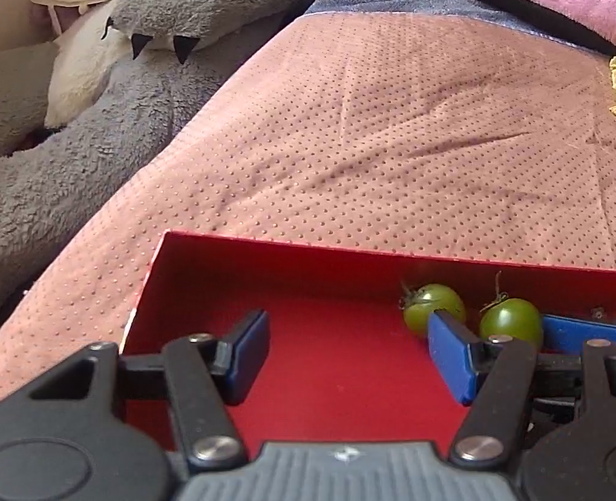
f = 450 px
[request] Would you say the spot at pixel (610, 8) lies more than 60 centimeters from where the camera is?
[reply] nope
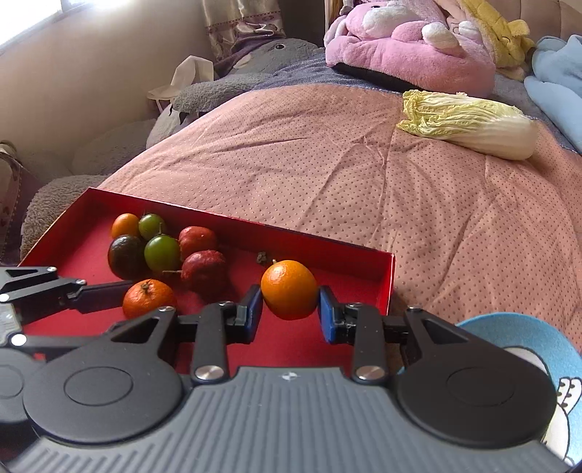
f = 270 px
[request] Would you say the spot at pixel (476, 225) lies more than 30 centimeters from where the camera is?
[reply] nope
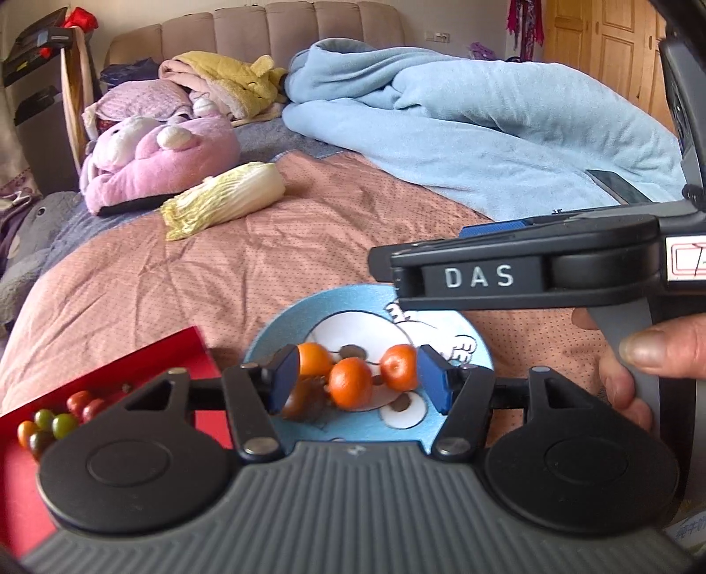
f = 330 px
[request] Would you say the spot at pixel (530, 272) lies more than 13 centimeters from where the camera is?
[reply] nope
